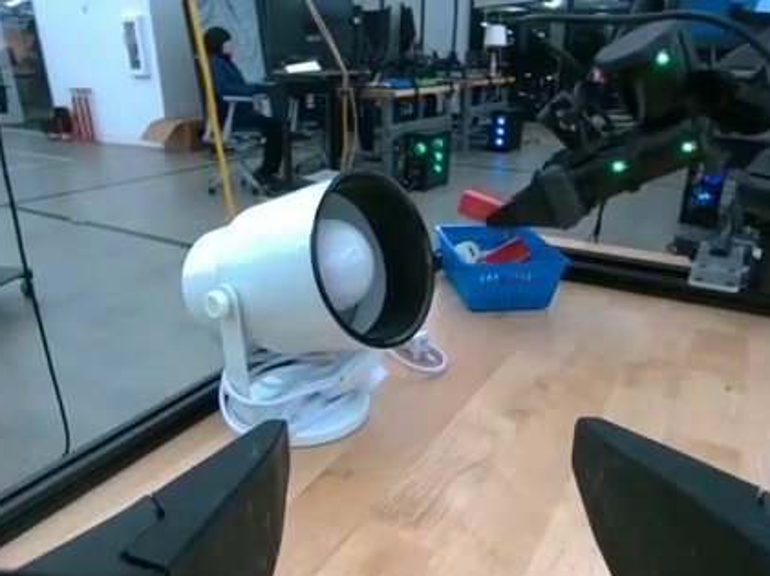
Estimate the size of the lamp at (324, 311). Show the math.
Physical span ≈ 14.5 cm
Edge pixels: (221, 346), (433, 275)
Apparent span = sqrt((433 - 221)^2 + (346 - 275)^2) = 224 px
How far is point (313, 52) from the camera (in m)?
4.301
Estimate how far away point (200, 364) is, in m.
2.227
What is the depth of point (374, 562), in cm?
32.1
